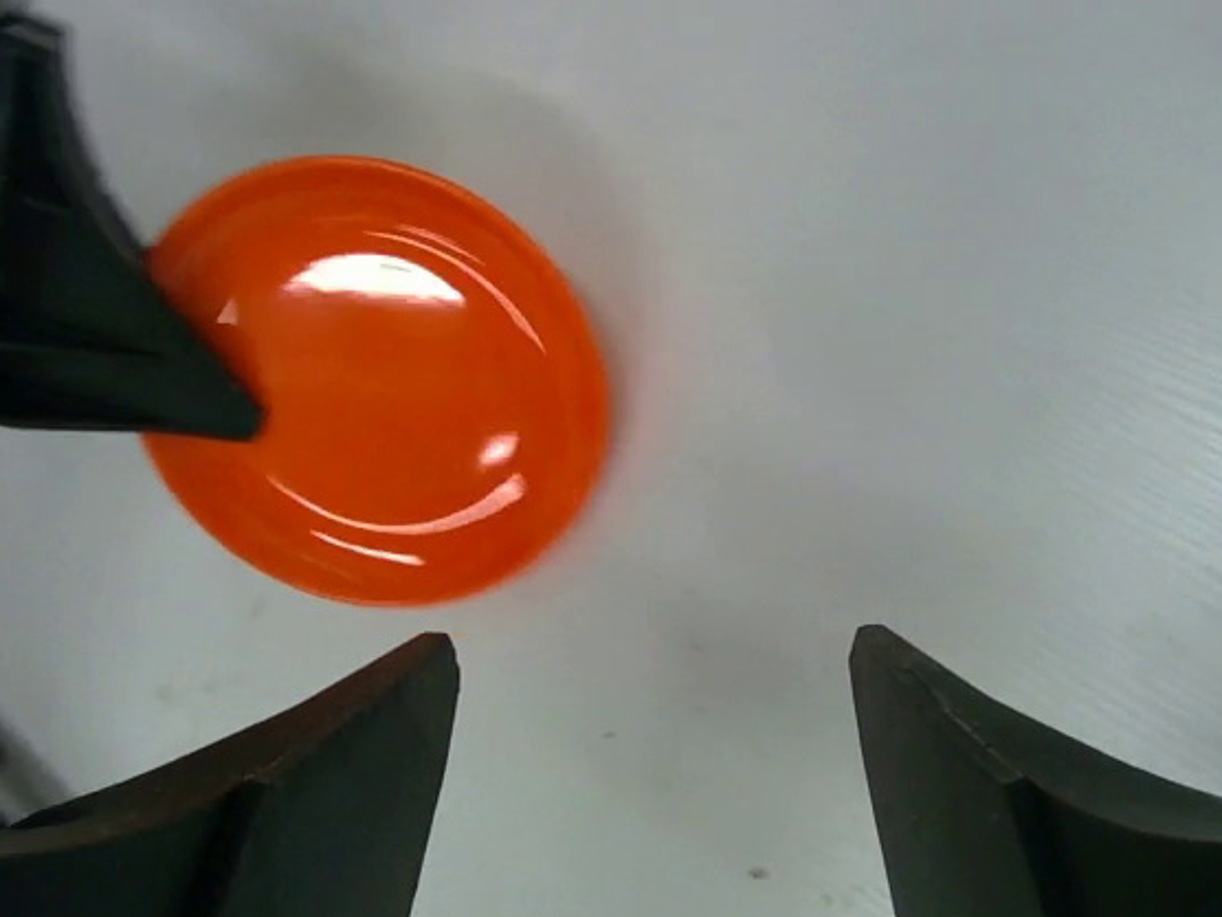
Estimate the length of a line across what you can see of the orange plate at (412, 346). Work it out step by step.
Physical span ≈ 14.7 cm
Edge pixels: (371, 603), (382, 161)
Span in the image = √((382 - 371)² + (603 - 161)²) = 442 px
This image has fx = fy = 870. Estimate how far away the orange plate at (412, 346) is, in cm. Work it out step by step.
Depth = focal length × physical span / span in the image = 870 × 14.7 / 442 = 28.9 cm
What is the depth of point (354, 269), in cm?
27.0
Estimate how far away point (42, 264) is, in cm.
23.4
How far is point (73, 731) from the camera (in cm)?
44.5
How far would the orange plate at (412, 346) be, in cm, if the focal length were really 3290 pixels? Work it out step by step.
Depth = focal length × physical span / span in the image = 3290 × 14.7 / 442 = 109.4 cm
